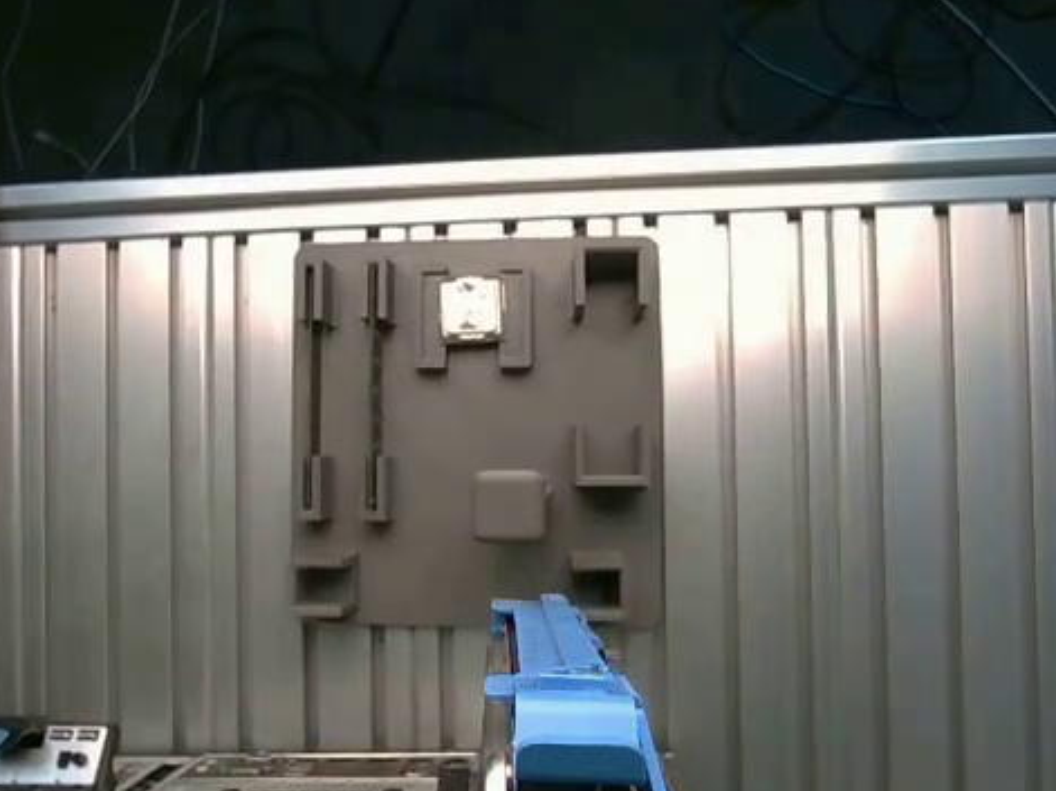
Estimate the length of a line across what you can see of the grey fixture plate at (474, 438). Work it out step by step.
Actual size ≈ 21.8 cm
Opposite edges: (478, 240), (478, 628)
Size in pixels = 628 − 240 = 388 px
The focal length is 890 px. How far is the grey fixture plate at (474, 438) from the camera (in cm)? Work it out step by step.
Depth = focal length × actual size / size in pixels = 890 × 21.8 / 388 = 50.0 cm
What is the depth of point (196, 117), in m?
1.387
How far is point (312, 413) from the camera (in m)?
0.505
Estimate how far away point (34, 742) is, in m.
0.391
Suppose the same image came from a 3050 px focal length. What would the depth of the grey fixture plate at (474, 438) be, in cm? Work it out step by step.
Depth = focal length × actual size / size in pixels = 3050 × 21.8 / 388 = 171.4 cm
